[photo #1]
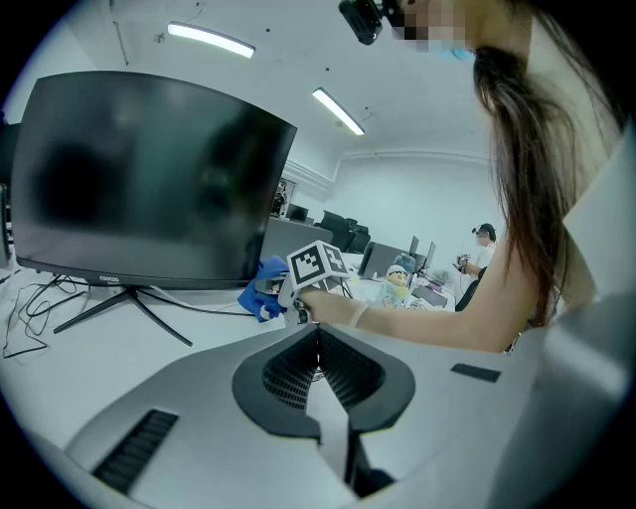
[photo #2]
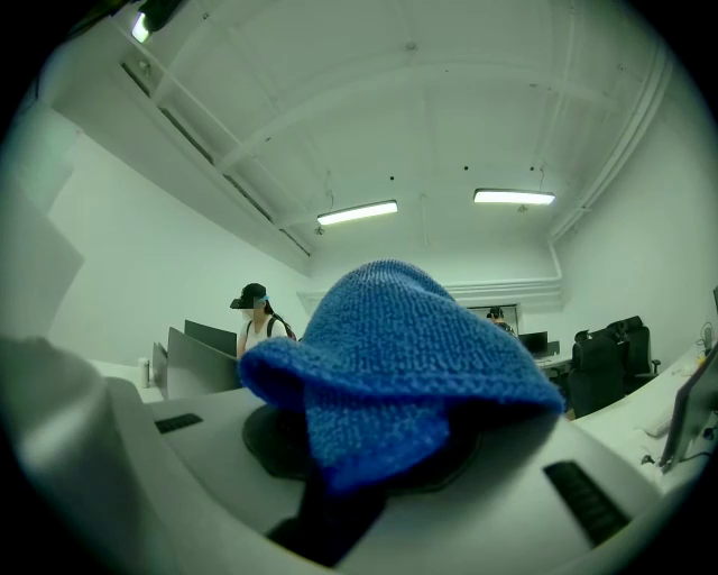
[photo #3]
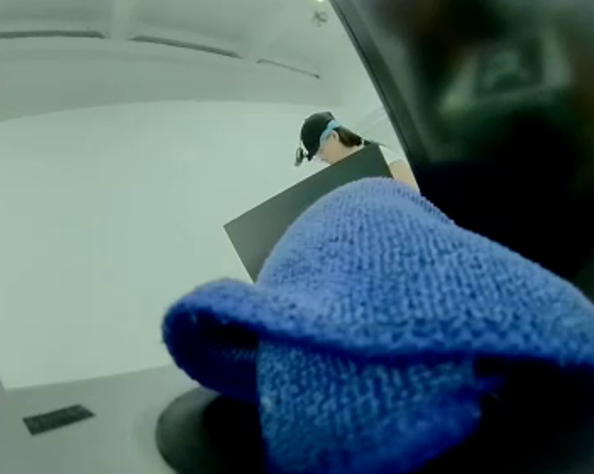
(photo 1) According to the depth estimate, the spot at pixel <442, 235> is 2.15 metres from the camera.
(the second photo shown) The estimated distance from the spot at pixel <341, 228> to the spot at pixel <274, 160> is 1.73 metres.
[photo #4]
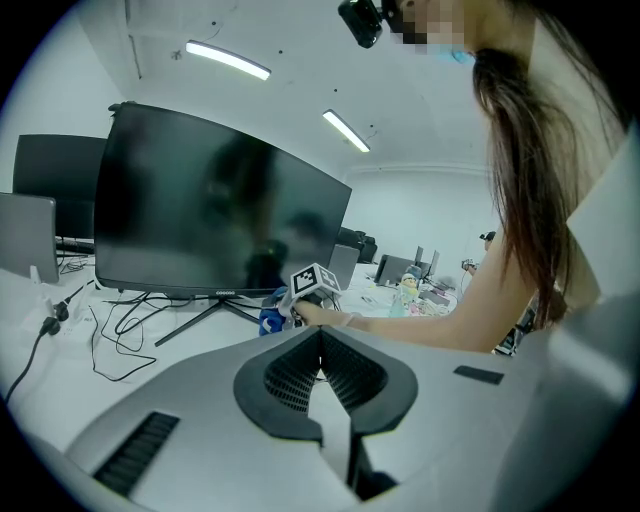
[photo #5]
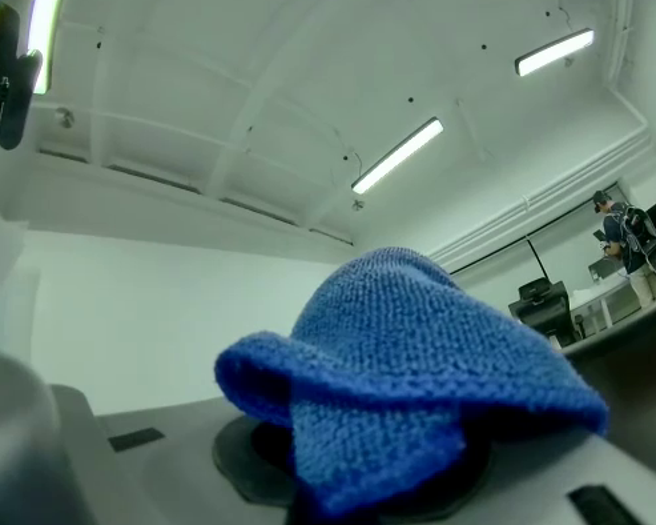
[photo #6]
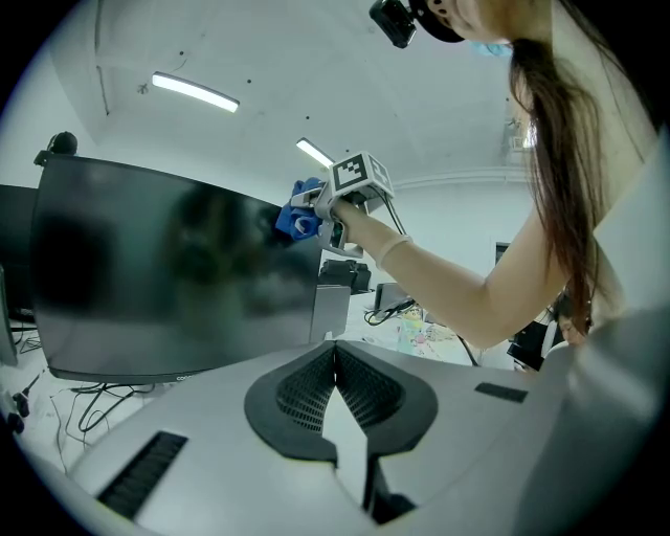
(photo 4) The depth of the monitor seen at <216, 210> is 0.26 metres.
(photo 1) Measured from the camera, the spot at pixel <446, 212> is 2.09 metres away.
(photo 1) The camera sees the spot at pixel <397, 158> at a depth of 2.65 metres.
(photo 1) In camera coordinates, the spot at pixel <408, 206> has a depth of 2.56 metres.
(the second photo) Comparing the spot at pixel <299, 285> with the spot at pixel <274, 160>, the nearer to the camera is the spot at pixel <274, 160>.
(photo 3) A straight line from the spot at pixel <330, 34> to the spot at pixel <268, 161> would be 2.03 metres long.
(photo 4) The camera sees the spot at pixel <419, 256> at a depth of 2.13 metres.
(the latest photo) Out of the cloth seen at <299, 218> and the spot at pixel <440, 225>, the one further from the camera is the spot at pixel <440, 225>.
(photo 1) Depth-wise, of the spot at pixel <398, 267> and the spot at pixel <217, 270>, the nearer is the spot at pixel <217, 270>.
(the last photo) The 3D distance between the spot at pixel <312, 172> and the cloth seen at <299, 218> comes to 3.79 metres.
